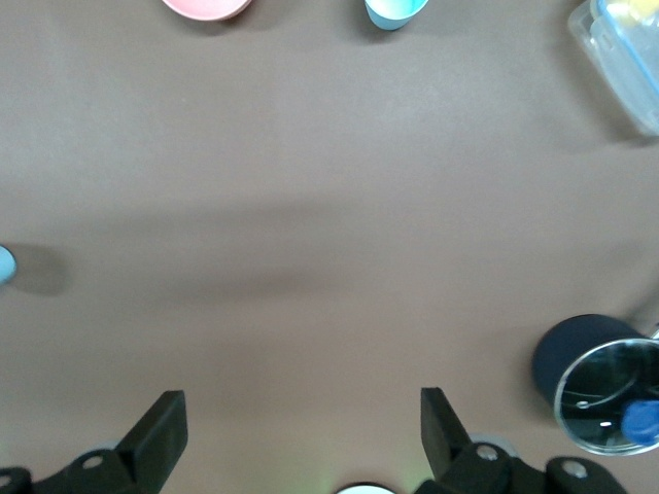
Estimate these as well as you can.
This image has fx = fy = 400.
**Lateral offset direction of the brighter sky-blue cup @ x=385, y=15 relative to the TCP: left or right?**
right

**How far does the arm still need to advance before the fingertips are even with the brighter sky-blue cup @ x=385, y=15, in centimetres?**
30.6

**What's the image-vertical offset of the brighter sky-blue cup @ x=385, y=15 from the gripper's line in the wrist camera, in centimetres?**
up 28.3

